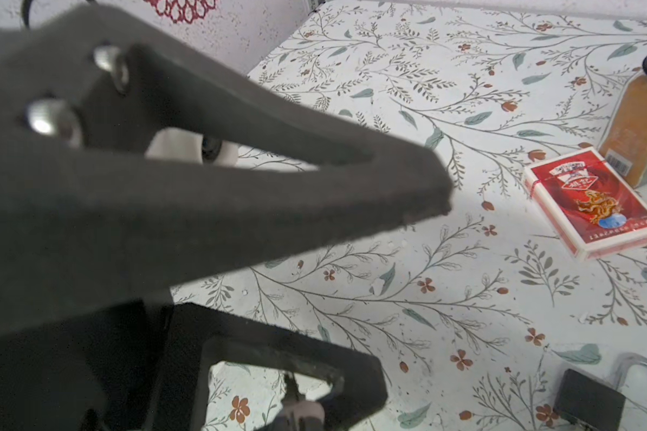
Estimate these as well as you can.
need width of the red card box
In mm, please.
65 mm.
